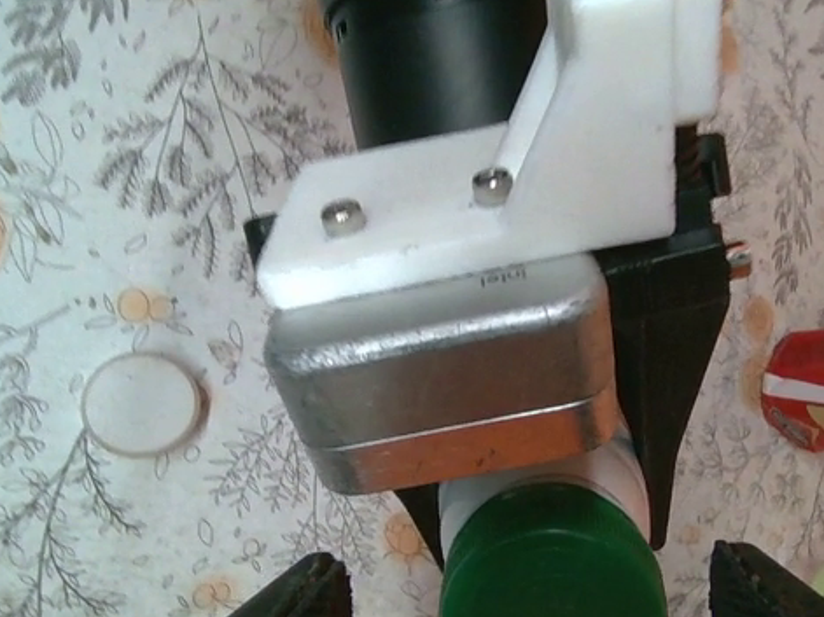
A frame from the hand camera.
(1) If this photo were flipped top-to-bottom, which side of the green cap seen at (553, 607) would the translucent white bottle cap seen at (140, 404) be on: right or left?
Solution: Left
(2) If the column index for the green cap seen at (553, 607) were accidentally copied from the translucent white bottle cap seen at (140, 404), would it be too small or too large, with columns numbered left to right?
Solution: Too small
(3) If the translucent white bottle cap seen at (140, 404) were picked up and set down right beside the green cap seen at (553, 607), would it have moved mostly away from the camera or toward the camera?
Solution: Toward the camera
